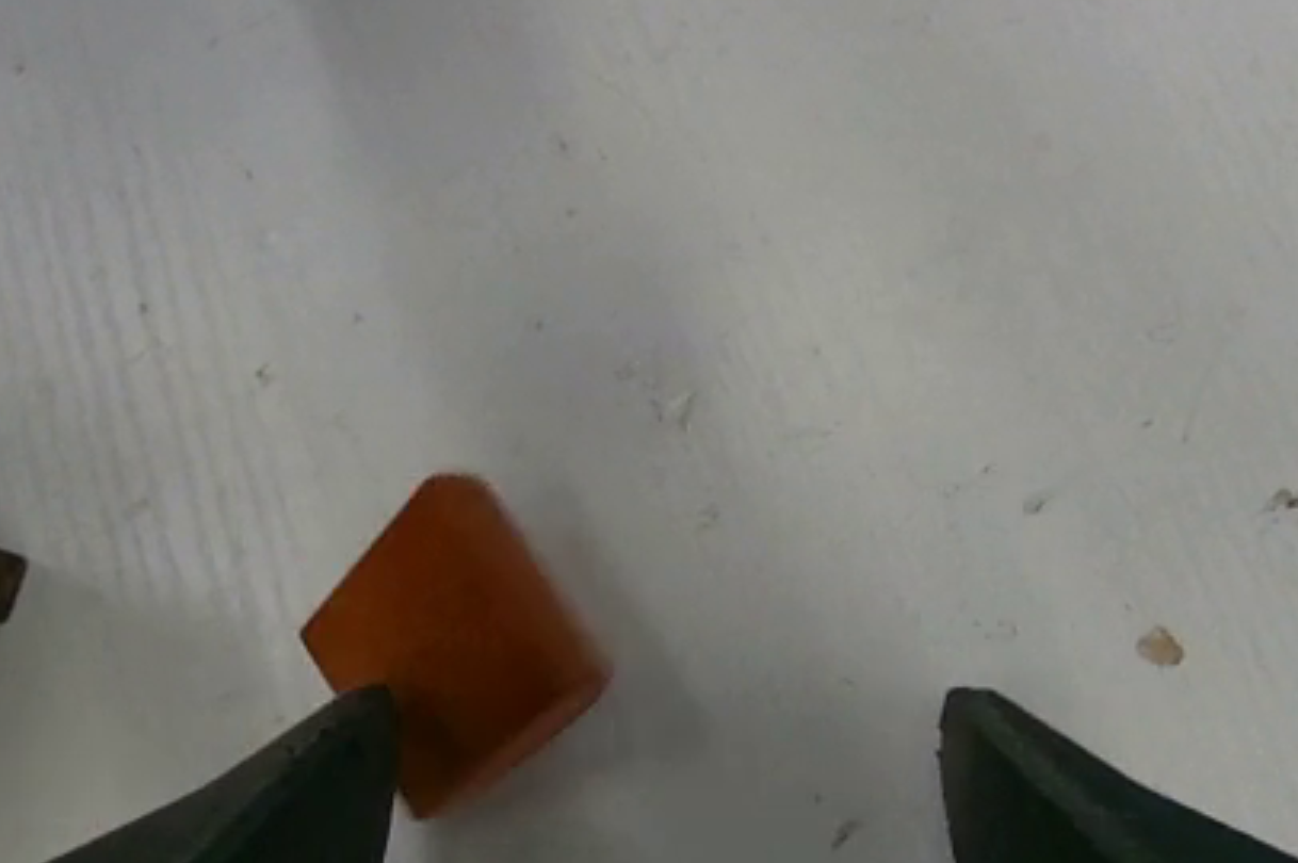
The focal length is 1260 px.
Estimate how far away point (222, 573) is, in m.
0.169
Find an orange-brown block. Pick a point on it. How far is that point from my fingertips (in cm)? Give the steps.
Where the fingertips would meet: pixel (679, 682), depth ~ 14.9 cm
Orange-brown block: pixel (449, 615), depth ~ 14.9 cm
Ahead = object depth - fingertip depth = 14.9 - 14.9 = 0.0 cm
Right of the fingertips ~ -2.7 cm
Down from the fingertips ~ -0.8 cm
Distance = sqrt(ahead**2 + right**2 + down**2) = sqrt(0.0**2 + (-2.7)**2 + (-0.8)**2) = 2.8 cm
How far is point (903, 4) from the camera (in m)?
0.181
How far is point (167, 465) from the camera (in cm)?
17.3
